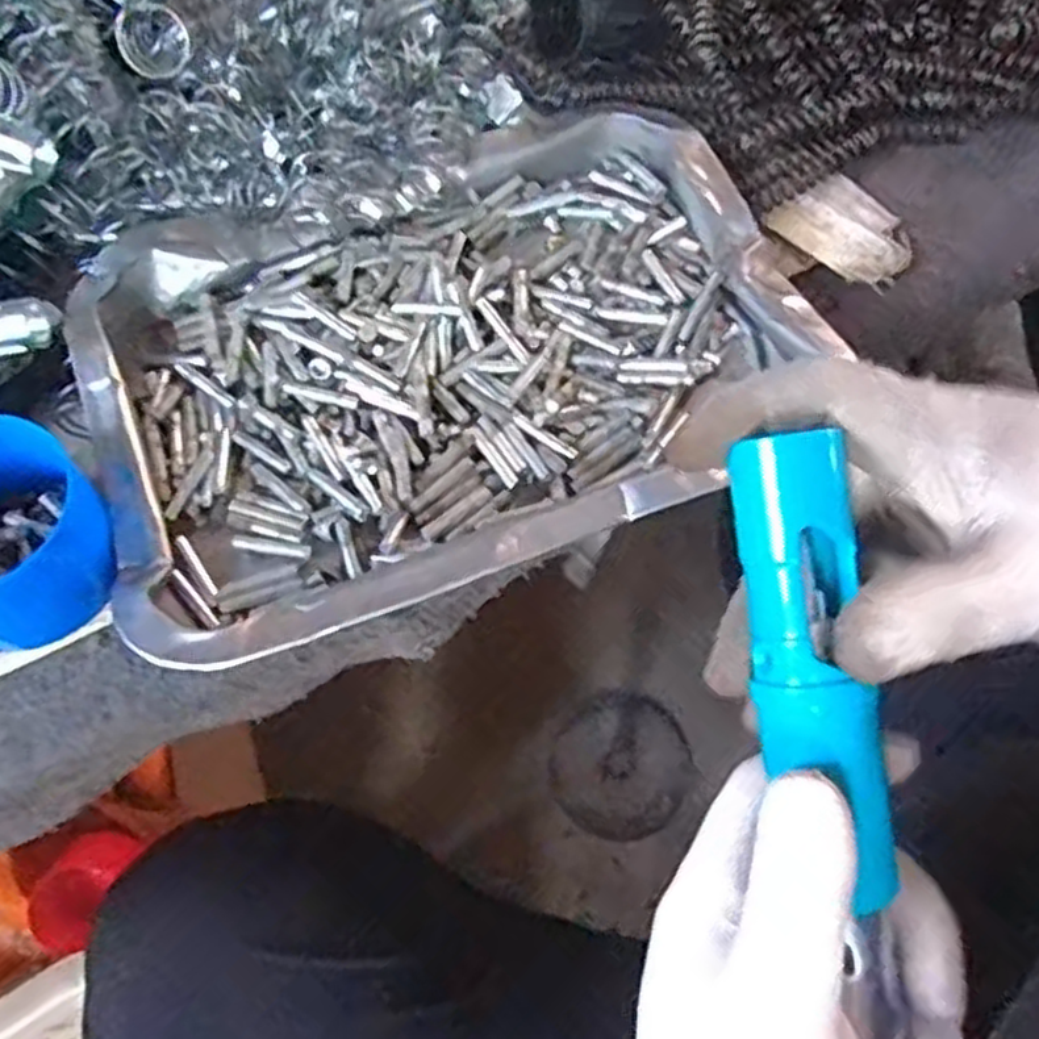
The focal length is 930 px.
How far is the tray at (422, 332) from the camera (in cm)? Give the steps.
Edge pixels: (113, 590), (849, 346)
True size ≈ 28.3 cm
Size in the image = √((849 - 113)² + (590 - 346)²) = 775 px
Distance from the camera = focal length × true size / size in the image = 930 × 28.3 / 775 = 34.0 cm
